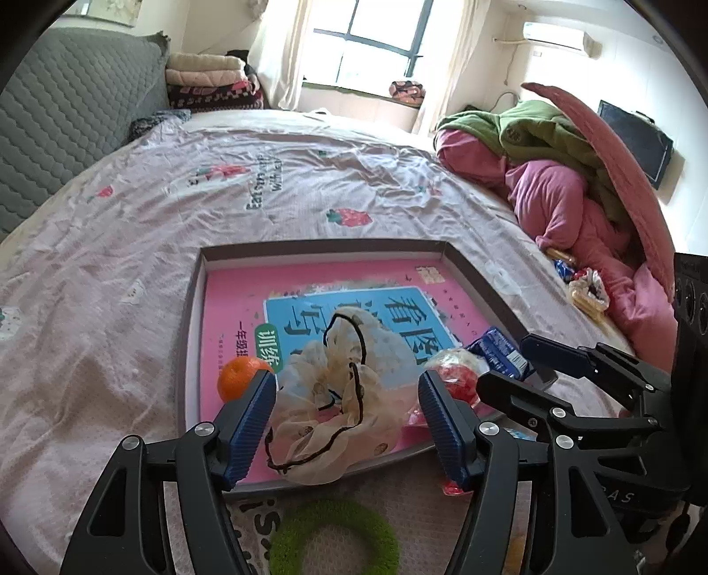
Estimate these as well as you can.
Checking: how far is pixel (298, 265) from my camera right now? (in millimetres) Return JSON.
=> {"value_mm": 290}
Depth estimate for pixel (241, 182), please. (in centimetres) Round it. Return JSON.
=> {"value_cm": 41}
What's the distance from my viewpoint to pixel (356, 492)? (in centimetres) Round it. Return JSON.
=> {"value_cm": 14}
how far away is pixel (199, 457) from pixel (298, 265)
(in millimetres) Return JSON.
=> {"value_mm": 245}
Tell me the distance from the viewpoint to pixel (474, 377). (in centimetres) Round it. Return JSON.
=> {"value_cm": 16}
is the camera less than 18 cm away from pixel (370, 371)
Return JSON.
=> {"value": true}
